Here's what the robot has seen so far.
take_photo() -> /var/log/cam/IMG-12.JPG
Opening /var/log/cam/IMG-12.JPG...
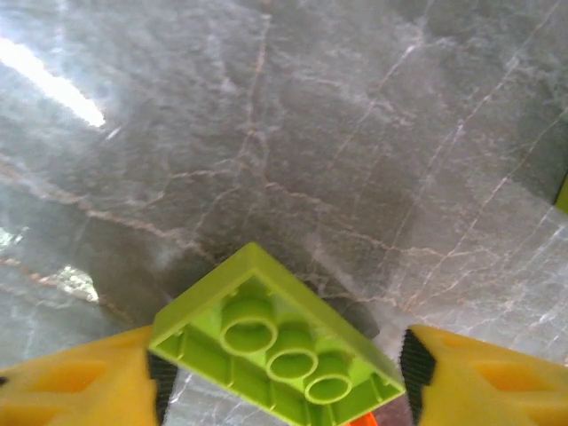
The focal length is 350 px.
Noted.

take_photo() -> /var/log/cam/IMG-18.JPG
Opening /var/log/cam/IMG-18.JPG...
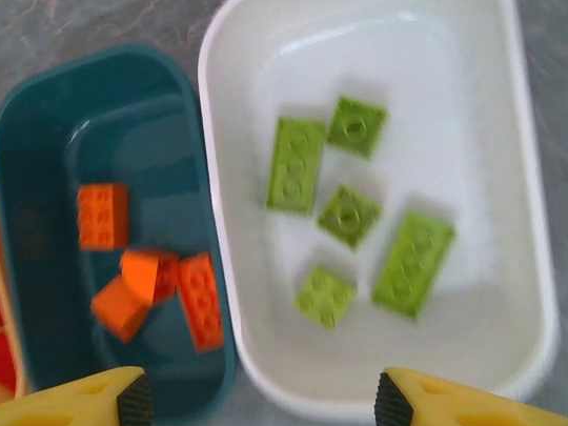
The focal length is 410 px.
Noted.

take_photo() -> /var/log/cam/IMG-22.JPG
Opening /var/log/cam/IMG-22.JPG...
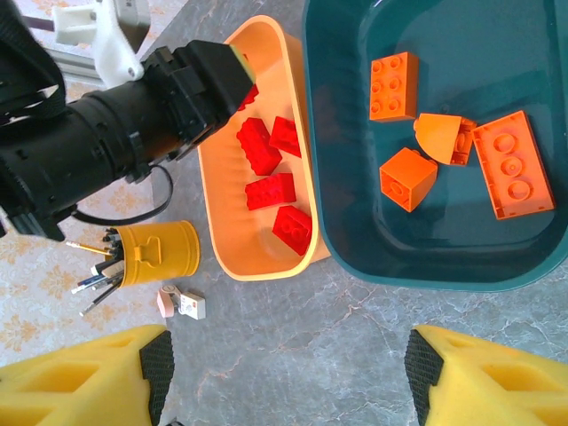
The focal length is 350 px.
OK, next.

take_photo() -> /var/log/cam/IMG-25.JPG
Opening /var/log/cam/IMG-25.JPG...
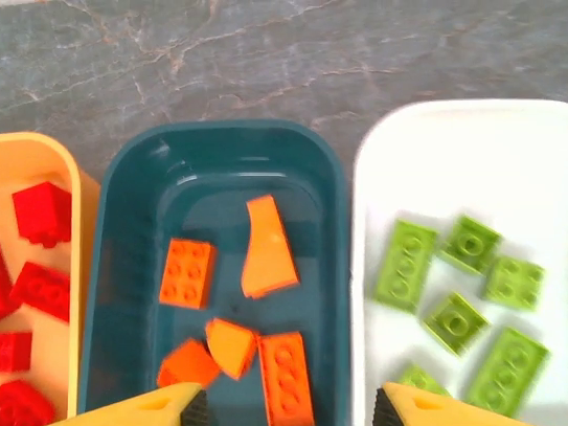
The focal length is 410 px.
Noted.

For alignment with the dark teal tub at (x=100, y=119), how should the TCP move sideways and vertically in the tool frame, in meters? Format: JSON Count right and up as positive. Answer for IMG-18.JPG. {"right_m": -0.131, "up_m": 0.009}
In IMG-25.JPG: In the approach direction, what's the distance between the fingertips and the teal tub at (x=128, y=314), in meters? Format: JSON {"value_m": 0.176}
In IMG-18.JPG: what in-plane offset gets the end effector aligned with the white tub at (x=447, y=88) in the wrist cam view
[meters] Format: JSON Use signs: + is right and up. {"right_m": 0.115, "up_m": 0.042}
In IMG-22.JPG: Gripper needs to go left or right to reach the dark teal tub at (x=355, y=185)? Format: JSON {"value": "right"}
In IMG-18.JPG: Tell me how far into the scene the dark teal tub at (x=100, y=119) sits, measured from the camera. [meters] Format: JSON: {"value_m": 0.330}
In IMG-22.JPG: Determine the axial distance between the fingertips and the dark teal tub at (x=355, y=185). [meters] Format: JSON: {"value_m": 0.205}
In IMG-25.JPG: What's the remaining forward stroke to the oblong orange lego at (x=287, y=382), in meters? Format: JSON {"value_m": 0.149}
